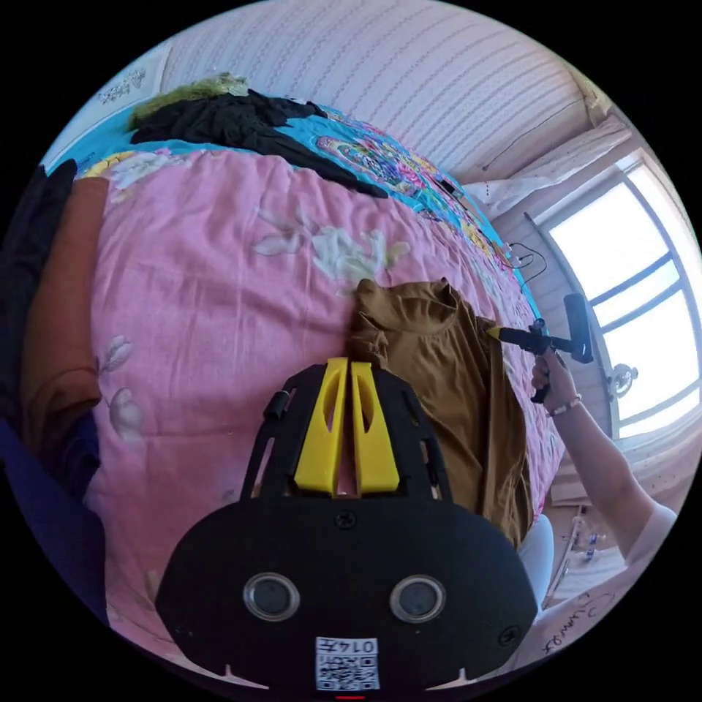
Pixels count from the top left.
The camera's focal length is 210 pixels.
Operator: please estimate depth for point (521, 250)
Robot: approx. 1301 millimeters
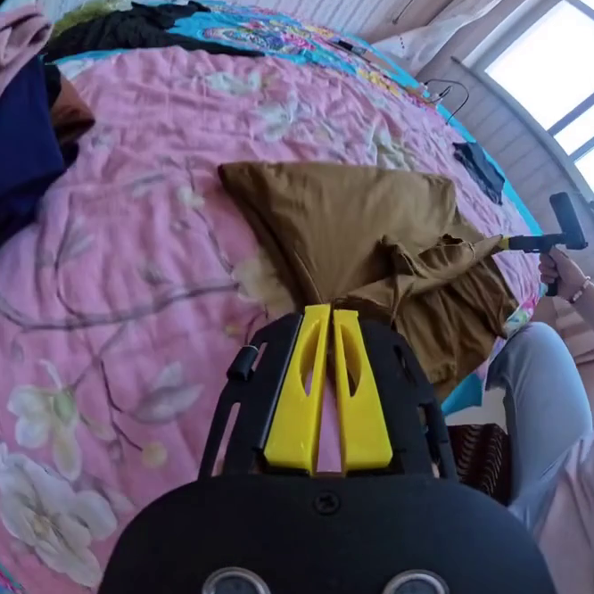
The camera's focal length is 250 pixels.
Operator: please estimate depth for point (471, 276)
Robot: approx. 355 millimeters
